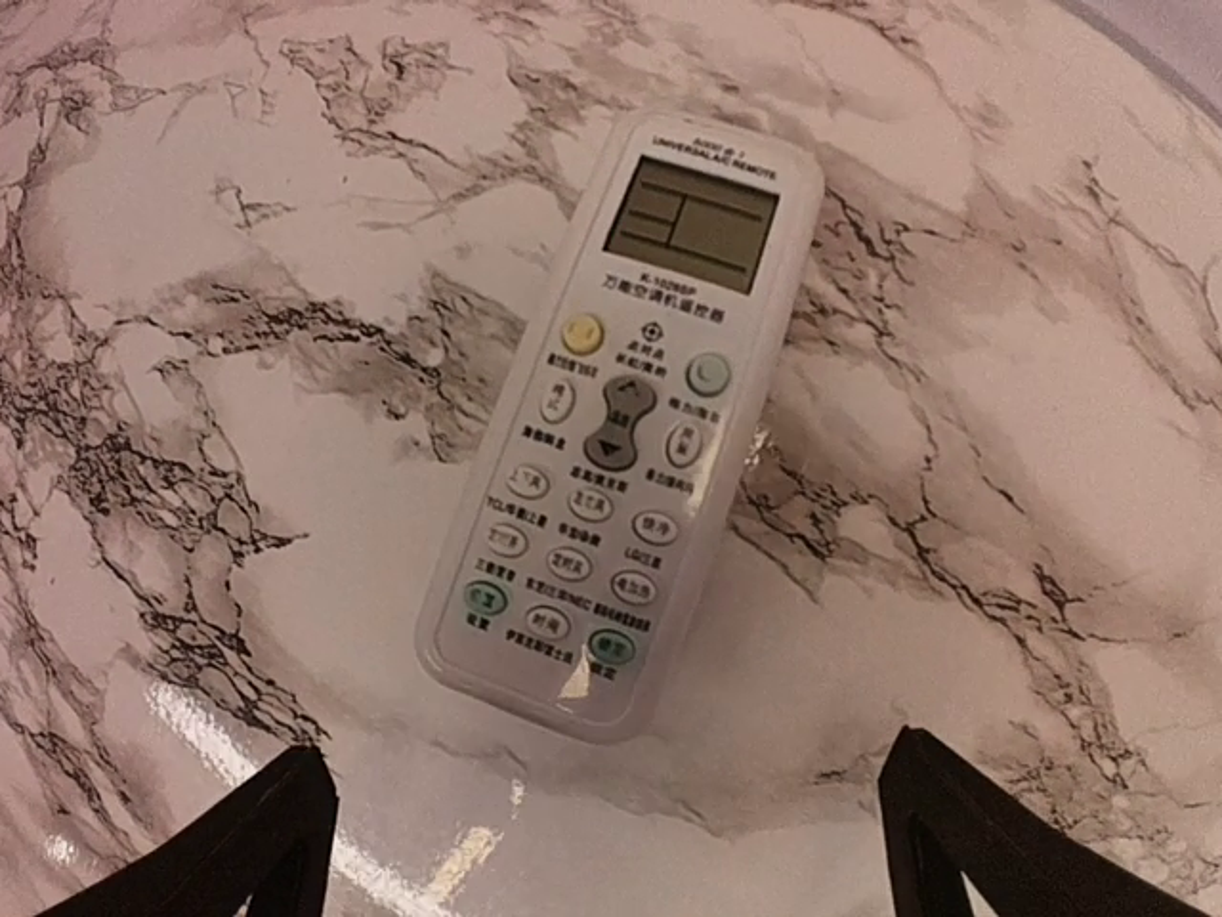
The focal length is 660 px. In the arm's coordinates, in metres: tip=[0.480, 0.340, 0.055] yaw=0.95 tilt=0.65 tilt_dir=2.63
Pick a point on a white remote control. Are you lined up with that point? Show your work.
White remote control: pixel (587, 526)
Where the gripper would land if lowered vertically: (617, 748)
Error right in the image ≈ -0.005 m
Error up in the image ≈ 0.043 m
Image right, in the arm's axes = (cos(yaw), sin(yaw)) = (cos(0.95), sin(0.95)) = (0.582, 0.813)
Image up, in the arm's axes = (-sin(yaw), cos(yaw)) = (-0.813, 0.582)
Move = error right · image right + error up · image up = -0.005 · (0.582, 0.813) + 0.043 · (-0.813, 0.582) = (-0.038, 0.021) m
Target = tip + move = (0.480, 0.340) + (-0.038, 0.021) = (0.442, 0.361) m
Distance to move = √((-0.038)² + 0.021²) = 0.043 m
Lined up (within 0.02 m)? 0.043 ≥ 0.02, so no
